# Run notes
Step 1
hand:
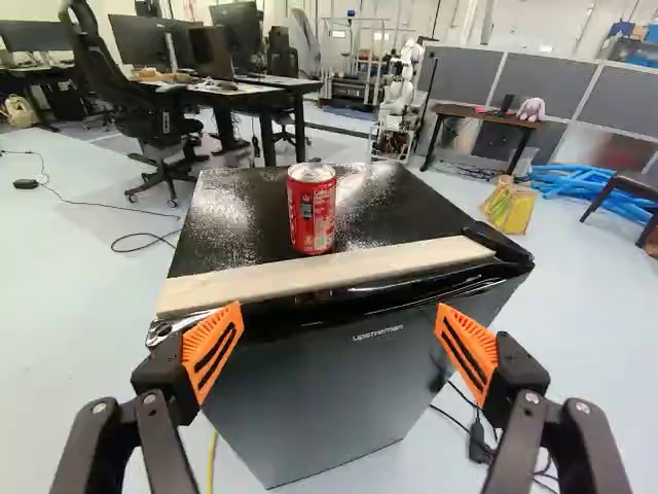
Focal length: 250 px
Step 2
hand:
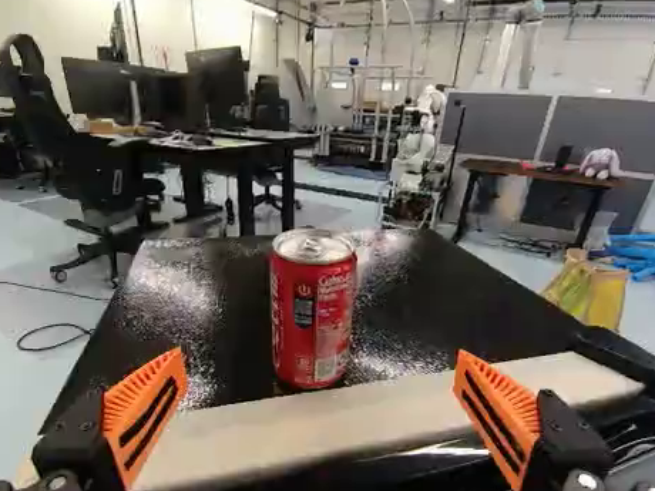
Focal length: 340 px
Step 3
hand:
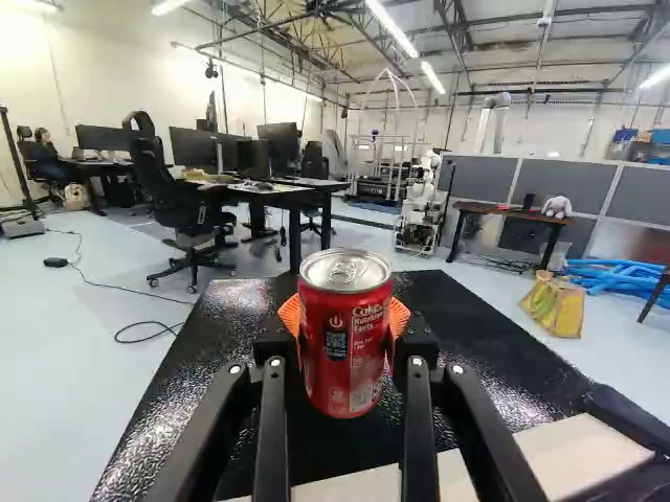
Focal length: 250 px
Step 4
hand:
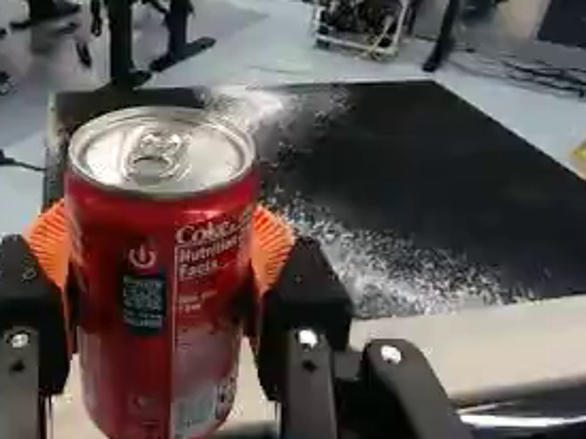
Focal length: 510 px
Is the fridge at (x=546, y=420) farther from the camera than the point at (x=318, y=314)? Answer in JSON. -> {"value": true}
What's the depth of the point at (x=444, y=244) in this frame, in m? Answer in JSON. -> {"value_m": 0.42}
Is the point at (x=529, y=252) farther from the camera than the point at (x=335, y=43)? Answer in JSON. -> {"value": false}
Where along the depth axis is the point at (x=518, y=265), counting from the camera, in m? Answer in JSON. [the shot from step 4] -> {"value_m": 0.41}
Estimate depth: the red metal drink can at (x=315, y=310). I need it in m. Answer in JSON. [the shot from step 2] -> {"value_m": 0.22}
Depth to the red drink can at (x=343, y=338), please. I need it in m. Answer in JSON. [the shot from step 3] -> {"value_m": 0.14}
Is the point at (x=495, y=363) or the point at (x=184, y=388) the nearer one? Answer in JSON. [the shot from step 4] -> {"value": "point at (x=184, y=388)"}
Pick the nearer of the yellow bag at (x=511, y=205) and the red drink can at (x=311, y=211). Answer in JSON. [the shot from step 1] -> {"value": "red drink can"}
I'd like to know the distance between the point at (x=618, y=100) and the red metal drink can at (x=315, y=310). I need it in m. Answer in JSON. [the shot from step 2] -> {"value_m": 3.53}
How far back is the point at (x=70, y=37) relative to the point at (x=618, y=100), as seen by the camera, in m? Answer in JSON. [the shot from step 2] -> {"value_m": 2.13}
